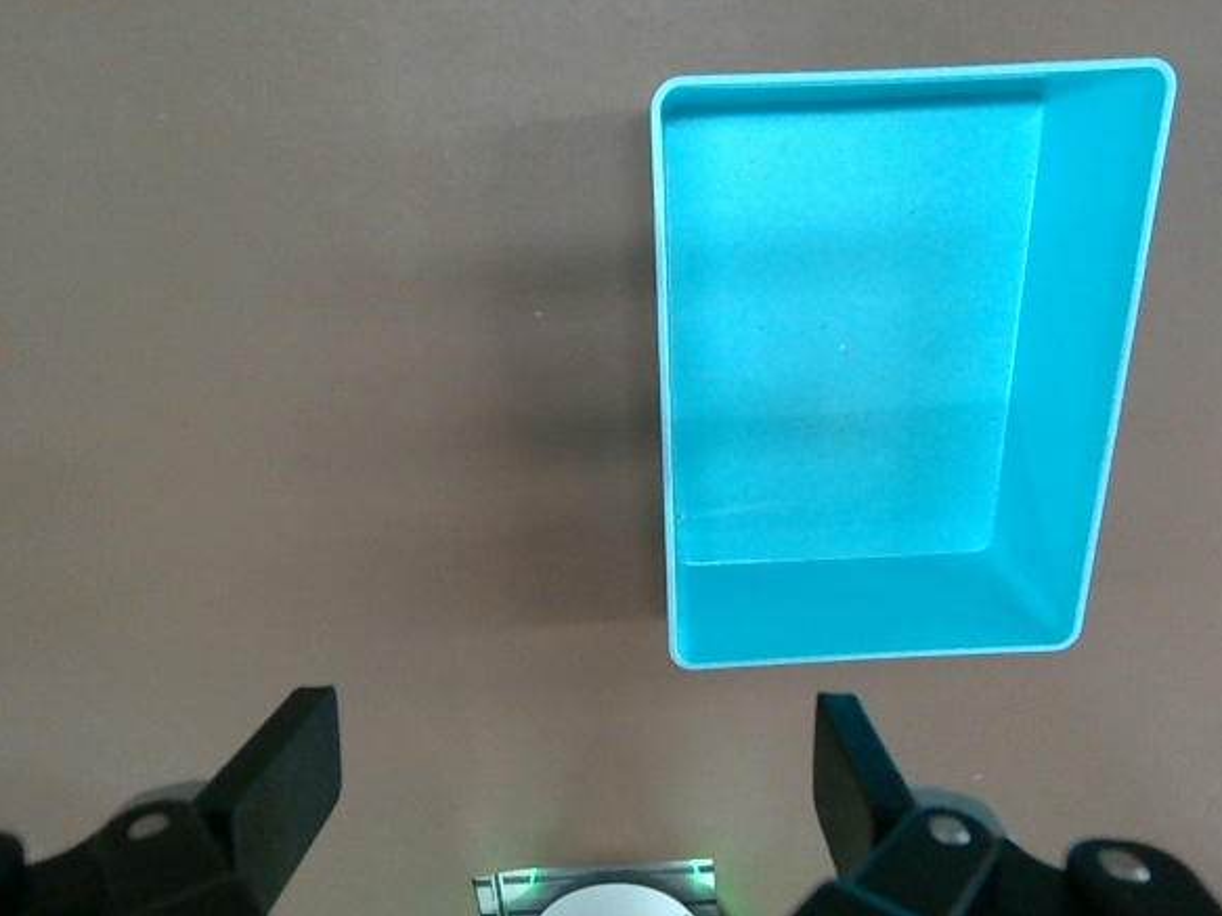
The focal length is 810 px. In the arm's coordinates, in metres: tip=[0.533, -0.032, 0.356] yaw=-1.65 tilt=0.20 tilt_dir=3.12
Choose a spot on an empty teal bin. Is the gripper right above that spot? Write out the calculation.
Empty teal bin: at (1084, 332)
Going straight down, the gripper lands at: (606, 335)
Offset right in the image ≈ 0.262 m
Offset up in the image ≈ 0.012 m
Image right, in the arm's axes = (cos(yaw), sin(yaw)) = (cos(-1.65), sin(-1.65)) = (-0.079, -0.997)
Image up, in the arm's axes = (-sin(yaw), cos(yaw)) = (0.997, -0.079)
Move = offset right · image right + offset up · image up = 0.262 · (-0.079, -0.997) + 0.012 · (0.997, -0.079) = (-0.009, -0.262) m
Target = tip + move = (0.533, -0.032) + (-0.009, -0.262) = (0.524, -0.294) m
Distance to move = √((-0.009)² + (-0.262)²) = 0.262 m
Lined up (within 0.02 m)? 0.262 ≥ 0.02, so no
